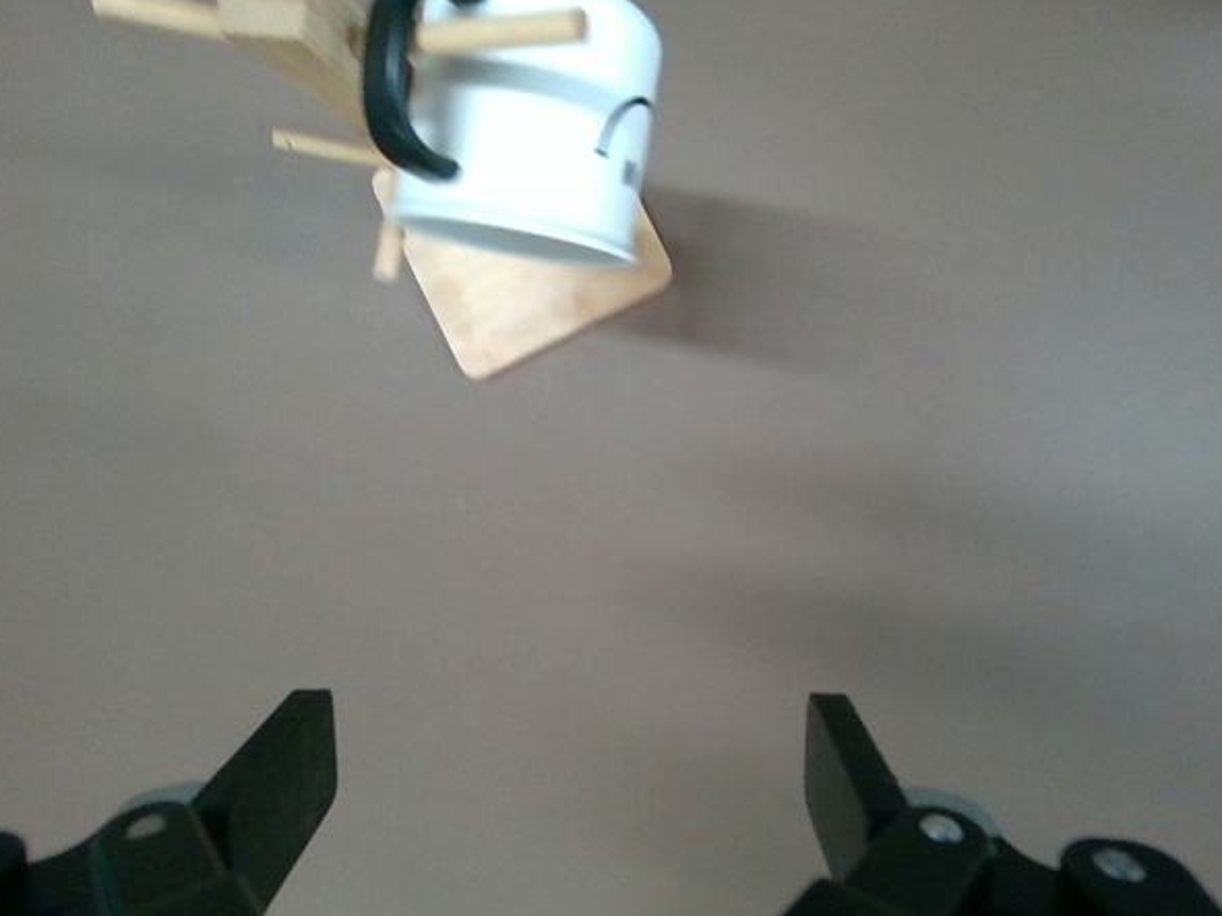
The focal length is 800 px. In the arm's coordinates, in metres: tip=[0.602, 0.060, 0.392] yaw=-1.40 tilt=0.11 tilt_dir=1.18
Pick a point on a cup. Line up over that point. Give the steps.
Cup: pixel (520, 145)
Spot straight below the gripper: (660, 504)
Offset right in the image ≈ -0.030 m
Offset up in the image ≈ 0.152 m
Image right, in the arm's axes = (cos(yaw), sin(yaw)) = (cos(-1.40), sin(-1.40)) = (0.170, -0.985)
Image up, in the arm's axes = (-sin(yaw), cos(yaw)) = (0.985, 0.170)
Move = offset right * image right + offset up * image up = -0.030 * (0.170, -0.985) + 0.152 * (0.985, 0.170) = (0.145, 0.055) m
Target = tip + move = (0.602, 0.060) + (0.145, 0.055) = (0.747, 0.115) m
Distance to move = sqrt(0.145^2 + 0.055^2) = 0.155 m
Already lined up (within 0.02 m)? 0.155 >= 0.02, so no
